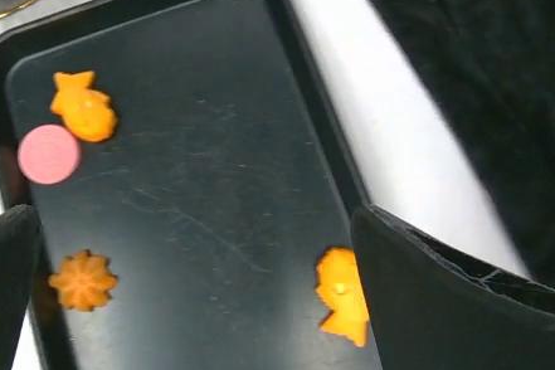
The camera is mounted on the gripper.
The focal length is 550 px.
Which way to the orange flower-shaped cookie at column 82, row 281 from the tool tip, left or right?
I'm going with left.
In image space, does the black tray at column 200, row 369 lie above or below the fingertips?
In the photo, the black tray at column 200, row 369 is below the fingertips.
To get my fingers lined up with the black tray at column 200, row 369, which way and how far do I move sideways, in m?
Roughly 0.002 m right.
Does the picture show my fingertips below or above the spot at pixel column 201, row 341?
In the picture, the fingertips are above the spot at pixel column 201, row 341.
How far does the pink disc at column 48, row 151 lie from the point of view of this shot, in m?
I'd say 0.403 m.
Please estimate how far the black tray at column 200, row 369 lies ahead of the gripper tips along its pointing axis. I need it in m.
I'd say 0.038 m.
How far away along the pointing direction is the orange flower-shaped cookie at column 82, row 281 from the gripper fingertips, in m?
0.089 m in the pointing direction.
